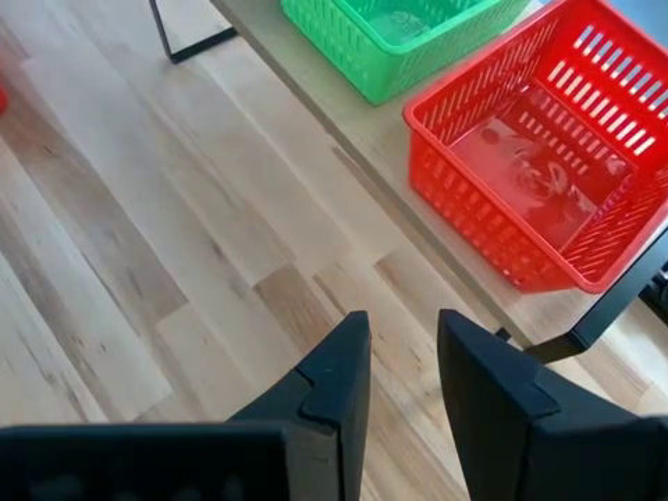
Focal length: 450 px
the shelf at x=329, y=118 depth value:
26.0 centimetres
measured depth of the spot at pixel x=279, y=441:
3.4 centimetres
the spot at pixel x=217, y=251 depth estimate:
37.8 centimetres
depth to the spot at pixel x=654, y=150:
25.3 centimetres
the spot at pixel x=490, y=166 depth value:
26.1 centimetres
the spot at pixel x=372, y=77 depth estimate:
24.0 centimetres
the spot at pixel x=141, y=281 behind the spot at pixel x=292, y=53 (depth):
8.8 centimetres
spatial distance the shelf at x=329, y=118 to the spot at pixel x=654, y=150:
19.3 centimetres
